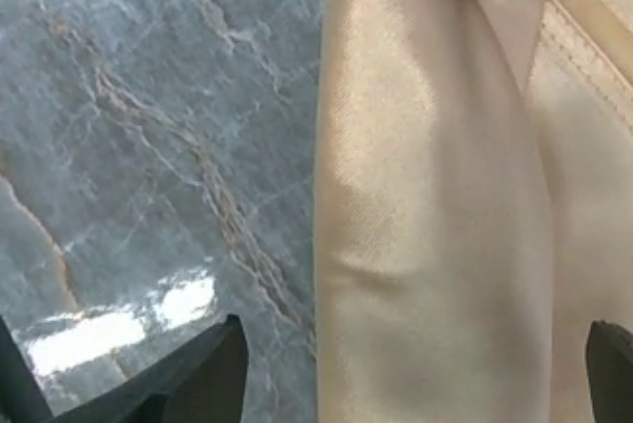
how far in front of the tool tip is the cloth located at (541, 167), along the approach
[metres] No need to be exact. 0.04m
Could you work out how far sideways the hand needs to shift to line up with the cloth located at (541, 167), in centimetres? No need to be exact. 3cm to the right
